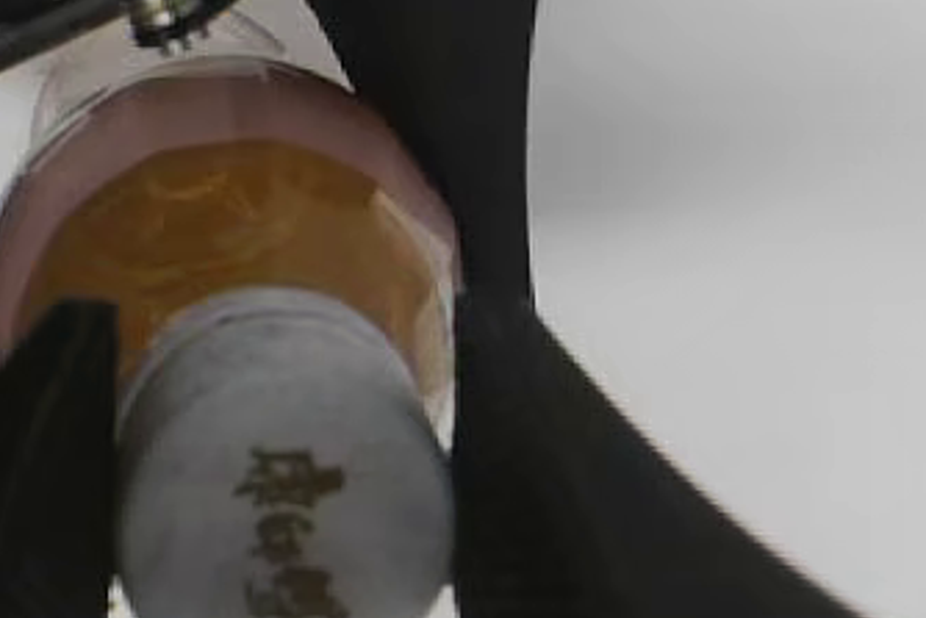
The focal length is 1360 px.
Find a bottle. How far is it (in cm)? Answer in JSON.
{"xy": [214, 192], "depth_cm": 15.0}
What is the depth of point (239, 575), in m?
0.112
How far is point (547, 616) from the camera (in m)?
0.085
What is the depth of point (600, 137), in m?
0.339
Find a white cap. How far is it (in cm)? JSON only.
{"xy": [281, 461], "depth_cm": 11.1}
